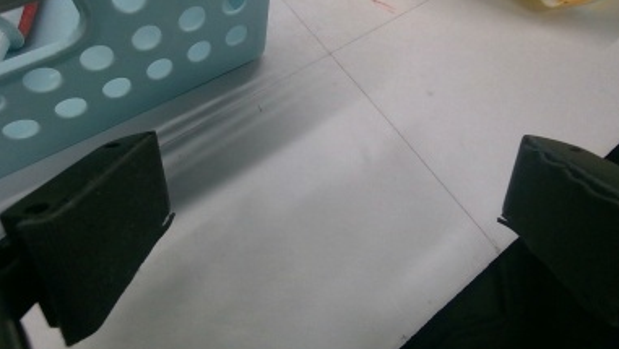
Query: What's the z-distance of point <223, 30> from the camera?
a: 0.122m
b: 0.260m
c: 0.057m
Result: a
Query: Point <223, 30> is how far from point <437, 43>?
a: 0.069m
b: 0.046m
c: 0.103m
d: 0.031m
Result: c
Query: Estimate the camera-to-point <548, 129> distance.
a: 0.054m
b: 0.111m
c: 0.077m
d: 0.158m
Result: d
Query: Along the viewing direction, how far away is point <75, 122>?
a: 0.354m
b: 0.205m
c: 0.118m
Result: c
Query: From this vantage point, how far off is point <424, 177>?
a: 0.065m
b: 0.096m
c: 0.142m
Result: c
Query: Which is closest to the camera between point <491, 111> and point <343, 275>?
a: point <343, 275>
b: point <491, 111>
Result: a
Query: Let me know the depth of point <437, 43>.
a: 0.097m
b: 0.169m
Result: b
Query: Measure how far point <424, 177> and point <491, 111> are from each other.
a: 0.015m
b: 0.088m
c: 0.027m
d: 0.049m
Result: d
